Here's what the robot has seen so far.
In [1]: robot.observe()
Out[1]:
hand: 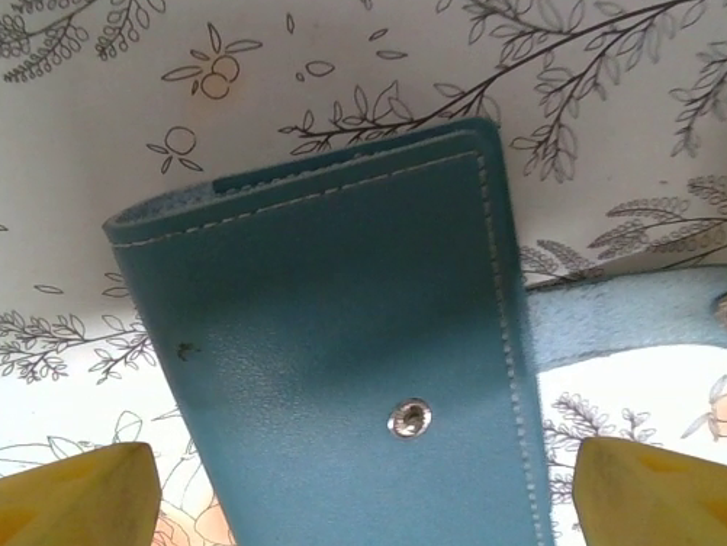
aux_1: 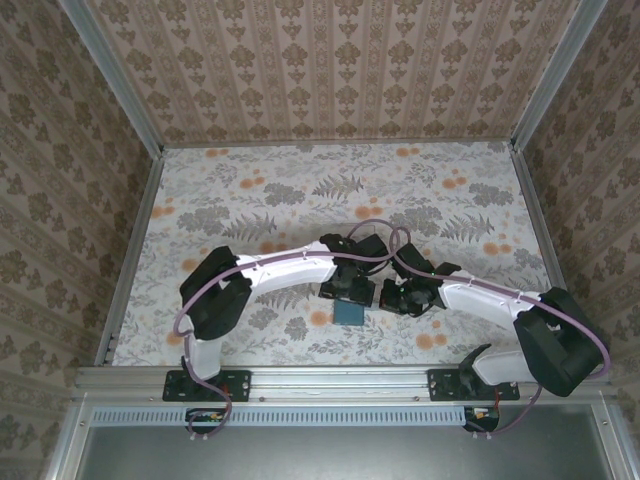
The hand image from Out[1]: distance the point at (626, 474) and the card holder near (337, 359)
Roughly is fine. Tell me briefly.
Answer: It's about 5 centimetres.
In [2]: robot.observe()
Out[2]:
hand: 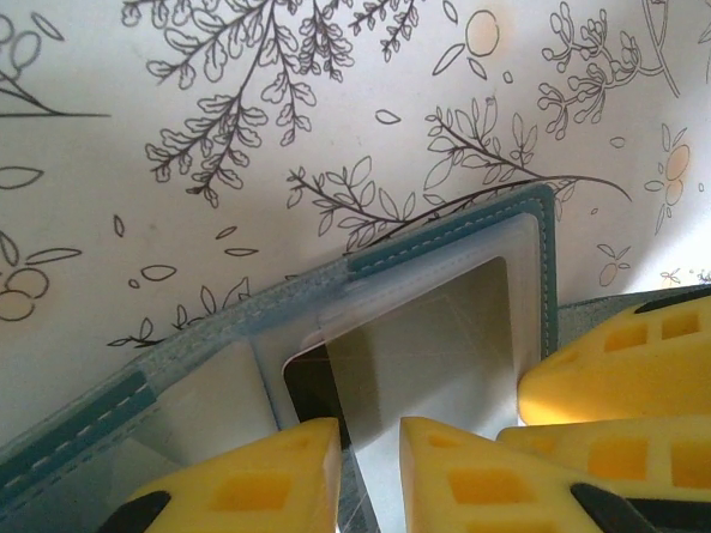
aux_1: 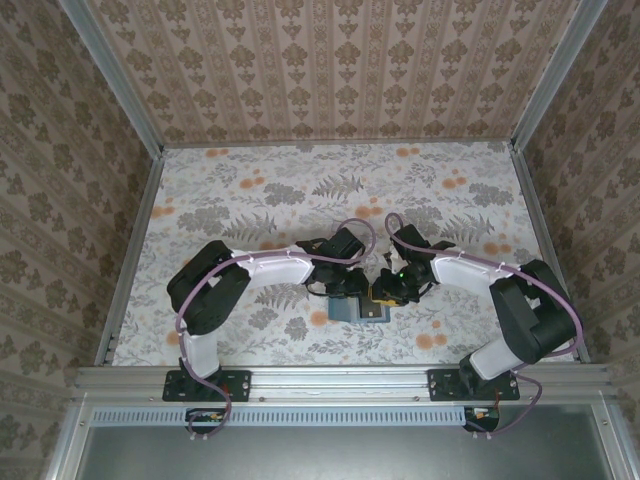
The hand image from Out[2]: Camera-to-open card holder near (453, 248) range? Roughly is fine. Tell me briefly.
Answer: It's 10 centimetres away.
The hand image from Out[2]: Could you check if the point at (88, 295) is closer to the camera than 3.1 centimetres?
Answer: No.
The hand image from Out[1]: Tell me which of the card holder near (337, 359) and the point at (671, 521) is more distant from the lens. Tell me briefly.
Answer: The card holder near (337, 359), I'd say.
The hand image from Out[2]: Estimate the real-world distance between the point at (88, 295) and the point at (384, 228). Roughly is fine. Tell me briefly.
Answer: ~6 centimetres
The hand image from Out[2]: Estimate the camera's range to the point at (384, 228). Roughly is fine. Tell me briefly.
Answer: Maybe 10 centimetres.
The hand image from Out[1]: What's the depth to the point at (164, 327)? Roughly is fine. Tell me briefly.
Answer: Maybe 10 centimetres.
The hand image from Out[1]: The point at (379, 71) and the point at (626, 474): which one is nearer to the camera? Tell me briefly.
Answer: The point at (626, 474) is closer.
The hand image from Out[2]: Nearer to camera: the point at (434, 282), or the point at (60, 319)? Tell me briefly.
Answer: It looks like the point at (60, 319) is nearer.
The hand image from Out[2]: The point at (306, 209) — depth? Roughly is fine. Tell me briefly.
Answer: The camera is 9 centimetres from the point at (306, 209).
